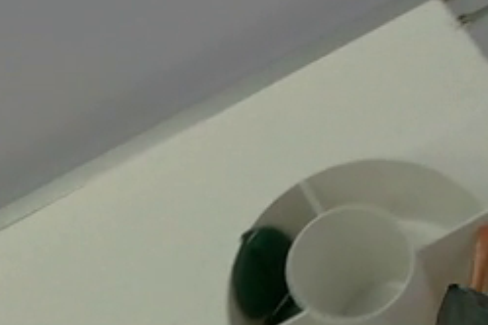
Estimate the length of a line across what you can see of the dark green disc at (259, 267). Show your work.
True span ≈ 5.2 cm
Endpoints: (256, 321), (263, 225)
Span in pixels = √((263 - 256)² + (321 - 225)²) = 96 px
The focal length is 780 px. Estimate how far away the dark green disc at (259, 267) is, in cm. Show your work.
Distance from the camera = focal length × true span / span in pixels = 780 × 5.2 / 96 = 42.2 cm
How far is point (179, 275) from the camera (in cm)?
54.6
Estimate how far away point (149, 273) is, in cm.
55.7
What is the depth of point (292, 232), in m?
0.437
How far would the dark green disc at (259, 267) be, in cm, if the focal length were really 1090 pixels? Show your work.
Distance from the camera = focal length × true span / span in pixels = 1090 × 5.2 / 96 = 59.0 cm
